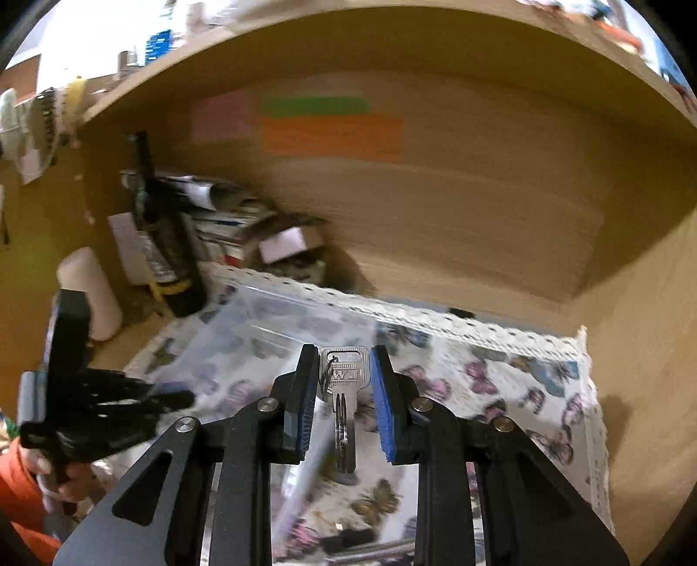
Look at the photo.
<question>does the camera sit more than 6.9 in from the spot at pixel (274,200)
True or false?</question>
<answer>true</answer>
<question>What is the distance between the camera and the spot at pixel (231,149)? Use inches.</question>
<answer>Estimated at 15.5 in.</answer>
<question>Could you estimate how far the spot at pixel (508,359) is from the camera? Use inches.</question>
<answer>The depth is 11.7 in.</answer>
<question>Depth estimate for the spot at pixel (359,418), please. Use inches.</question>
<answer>Approximately 10.0 in.</answer>
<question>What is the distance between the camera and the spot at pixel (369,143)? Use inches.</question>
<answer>It's about 12.7 in away.</answer>
